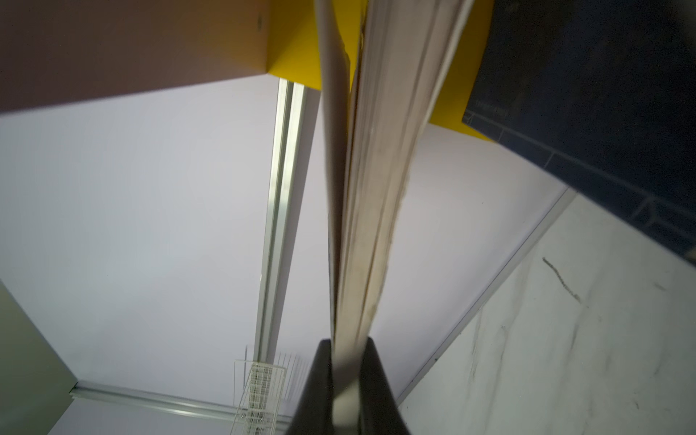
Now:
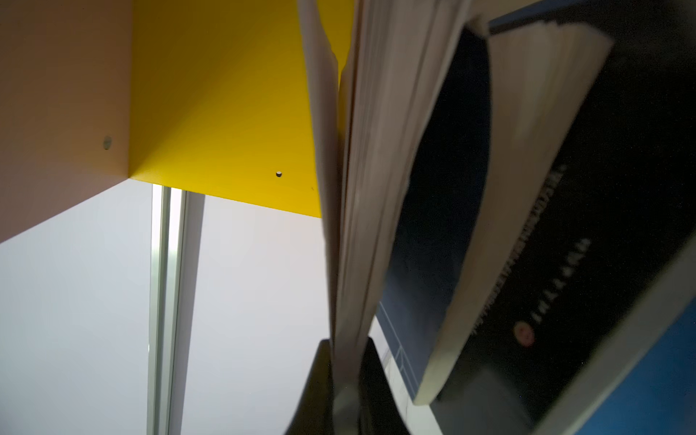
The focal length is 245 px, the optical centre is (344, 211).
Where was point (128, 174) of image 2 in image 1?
[266, 68]
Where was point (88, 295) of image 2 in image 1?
[221, 199]
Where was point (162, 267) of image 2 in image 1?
[280, 176]
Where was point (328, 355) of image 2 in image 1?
on the gripper
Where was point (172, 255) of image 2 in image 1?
[289, 164]
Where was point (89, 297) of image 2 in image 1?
[222, 201]
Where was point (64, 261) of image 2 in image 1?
[205, 165]
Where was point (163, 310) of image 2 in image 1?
[277, 218]
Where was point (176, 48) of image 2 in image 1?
out of view
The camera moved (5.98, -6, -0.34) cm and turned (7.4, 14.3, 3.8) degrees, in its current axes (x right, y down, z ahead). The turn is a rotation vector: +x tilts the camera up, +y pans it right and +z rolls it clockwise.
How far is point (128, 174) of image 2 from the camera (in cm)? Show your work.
In image 1: (266, 68)
Lens distortion: small, but non-square pixels can throw off triangulation
Estimated depth ~ 22.4 cm
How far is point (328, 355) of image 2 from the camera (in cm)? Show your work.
In image 1: it moves with the camera, so can't triangulate
Estimated depth ~ 8.1 cm
